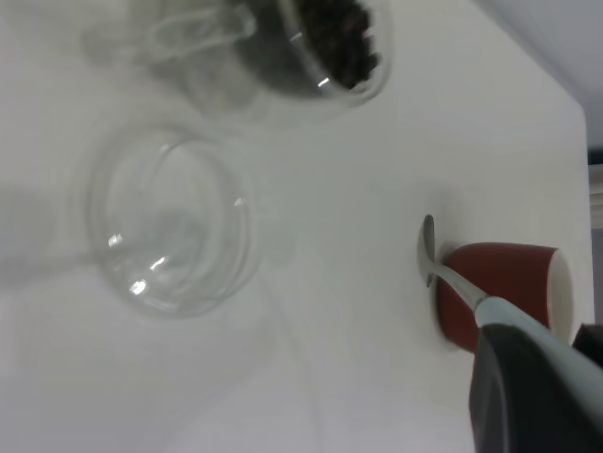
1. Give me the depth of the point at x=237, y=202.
321 millimetres
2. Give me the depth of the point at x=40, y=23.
241 millimetres
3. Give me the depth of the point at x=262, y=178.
339 millimetres
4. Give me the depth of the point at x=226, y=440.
304 millimetres
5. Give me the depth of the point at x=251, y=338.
323 millimetres
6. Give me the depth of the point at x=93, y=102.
257 millimetres
